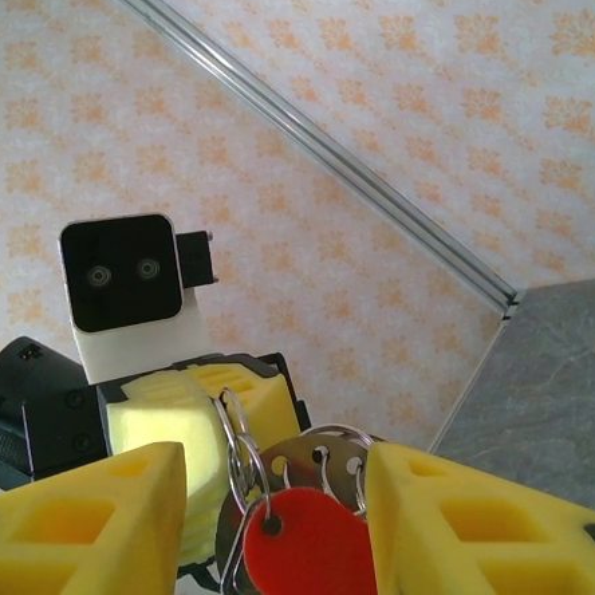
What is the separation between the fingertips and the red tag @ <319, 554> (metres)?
The gap is 0.021 metres.

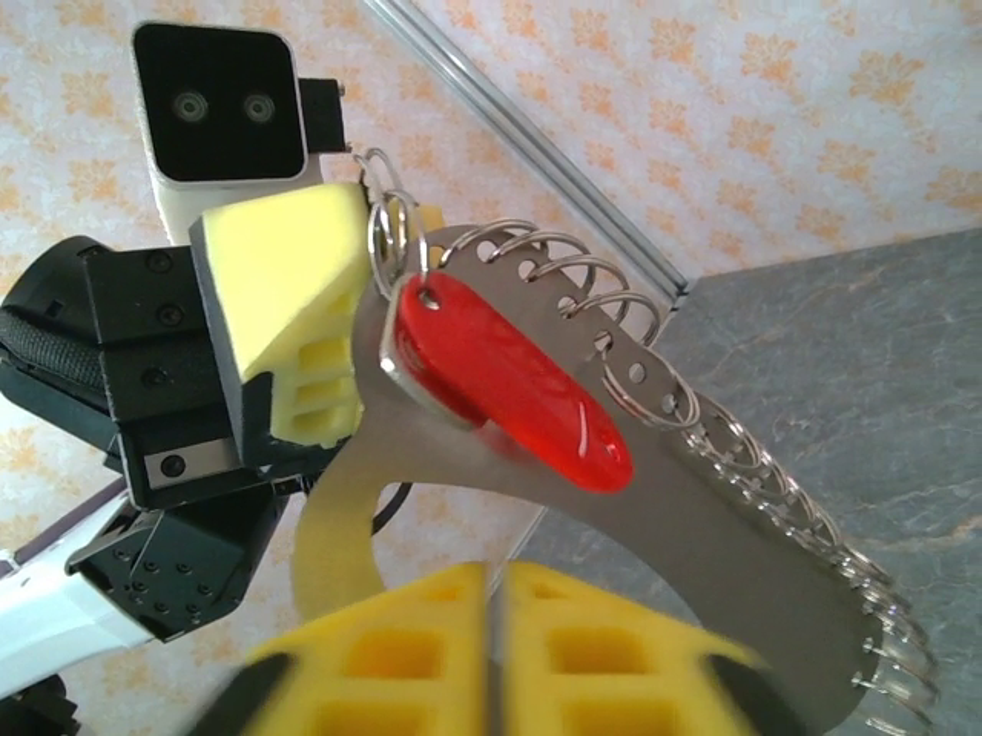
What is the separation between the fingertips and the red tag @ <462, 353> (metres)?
The gap is 0.037 metres.

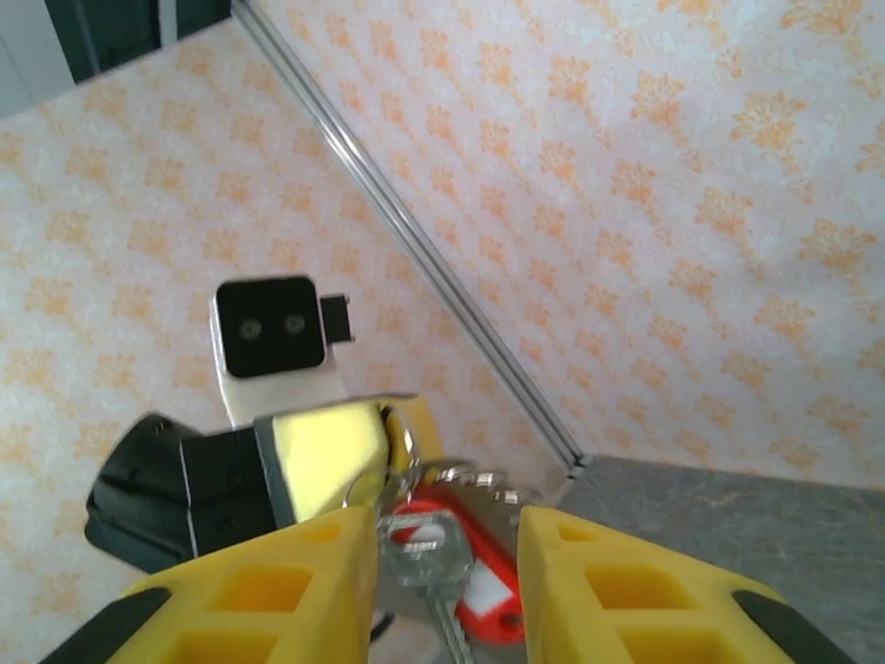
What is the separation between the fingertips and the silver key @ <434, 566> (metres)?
The gap is 0.058 metres.

